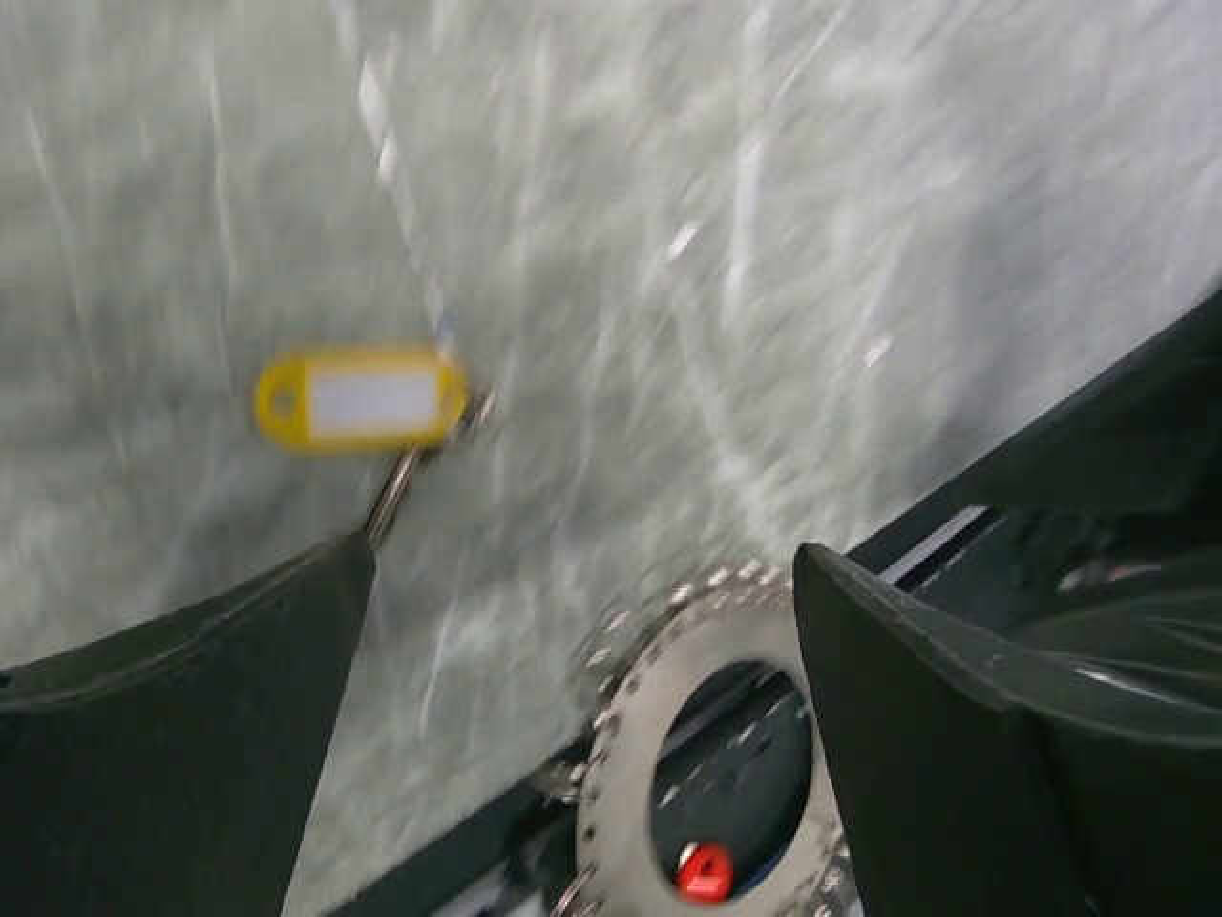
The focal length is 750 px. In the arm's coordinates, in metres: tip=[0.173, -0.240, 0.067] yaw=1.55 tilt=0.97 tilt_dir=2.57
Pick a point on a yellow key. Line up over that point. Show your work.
Yellow key: at (359, 402)
Where the gripper would land: (451, 511)
Offset right in the image ≈ -0.024 m
Offset up in the image ≈ 0.029 m
Image right, in the arm's axes = (cos(yaw), sin(yaw)) = (cos(1.55), sin(1.55)) = (0.021, 1.000)
Image up, in the arm's axes = (-sin(yaw), cos(yaw)) = (-1.000, 0.021)
Move = offset right × image right + offset up × image up = -0.024 × (0.021, 1.000) + 0.029 × (-1.000, 0.021) = (-0.030, -0.023) m
Target = tip + move = (0.173, -0.240) + (-0.030, -0.023) = (0.143, -0.263) m
Distance to move = √((-0.030)² + (-0.023)²) = 0.038 m
Lined up to begin with (within 0.02 m)? 0.038 ≥ 0.02, so no
